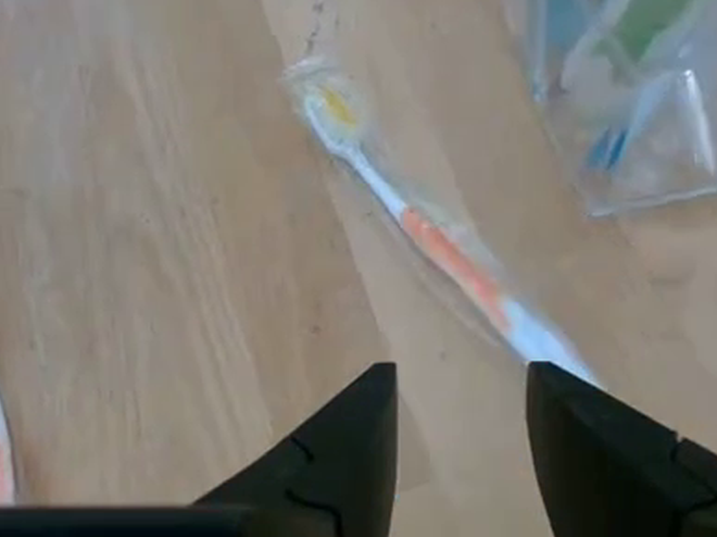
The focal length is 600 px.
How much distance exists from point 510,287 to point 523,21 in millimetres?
119

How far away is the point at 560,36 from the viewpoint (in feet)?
0.786

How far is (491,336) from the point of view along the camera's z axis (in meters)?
0.201

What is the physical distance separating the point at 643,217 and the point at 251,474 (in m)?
0.183

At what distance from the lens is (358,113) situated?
0.250m

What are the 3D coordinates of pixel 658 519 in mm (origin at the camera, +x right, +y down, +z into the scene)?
(31, 26, 58)

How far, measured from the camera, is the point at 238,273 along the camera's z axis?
0.234 metres

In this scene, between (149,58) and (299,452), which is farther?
(149,58)

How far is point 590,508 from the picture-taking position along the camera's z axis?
0.247 ft

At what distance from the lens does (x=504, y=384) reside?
0.636 ft

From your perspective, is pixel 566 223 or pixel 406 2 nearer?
pixel 566 223

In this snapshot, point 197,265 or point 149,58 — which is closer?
point 197,265

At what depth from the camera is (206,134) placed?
0.264m

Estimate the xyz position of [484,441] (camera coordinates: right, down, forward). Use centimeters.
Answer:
(4.1, 5.6, 18.9)

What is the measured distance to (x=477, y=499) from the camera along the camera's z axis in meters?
0.183

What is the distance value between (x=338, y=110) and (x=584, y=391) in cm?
19.0

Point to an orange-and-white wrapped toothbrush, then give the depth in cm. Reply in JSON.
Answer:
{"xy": [438, 245], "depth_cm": 21.9}

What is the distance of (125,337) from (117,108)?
0.112 m
